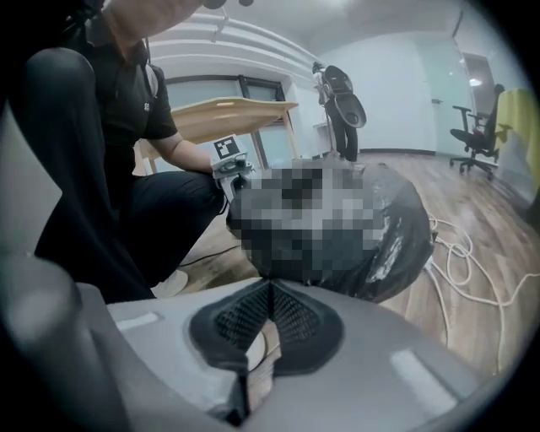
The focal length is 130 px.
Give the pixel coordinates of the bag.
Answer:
(402, 227)

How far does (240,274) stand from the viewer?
0.403 m

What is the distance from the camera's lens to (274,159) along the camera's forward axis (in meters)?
2.300

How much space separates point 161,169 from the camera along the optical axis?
1.235 metres

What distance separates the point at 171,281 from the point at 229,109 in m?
1.052

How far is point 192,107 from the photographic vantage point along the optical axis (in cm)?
53.3

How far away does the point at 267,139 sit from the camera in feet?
6.945

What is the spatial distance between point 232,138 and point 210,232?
0.594 m

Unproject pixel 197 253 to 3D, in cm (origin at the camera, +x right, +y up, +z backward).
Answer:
(-36.7, -18.6, -56.1)

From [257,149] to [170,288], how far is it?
171.0cm

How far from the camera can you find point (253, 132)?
55.49 inches

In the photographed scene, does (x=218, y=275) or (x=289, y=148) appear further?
(x=289, y=148)

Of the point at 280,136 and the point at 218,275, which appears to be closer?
the point at 218,275

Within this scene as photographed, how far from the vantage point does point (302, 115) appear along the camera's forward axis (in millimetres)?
2145

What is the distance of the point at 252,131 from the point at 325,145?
2.224m

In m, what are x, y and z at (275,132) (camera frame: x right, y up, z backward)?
(0.081, 1.617, -2.182)

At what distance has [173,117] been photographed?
50.7 cm

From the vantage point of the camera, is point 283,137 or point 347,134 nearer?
point 347,134
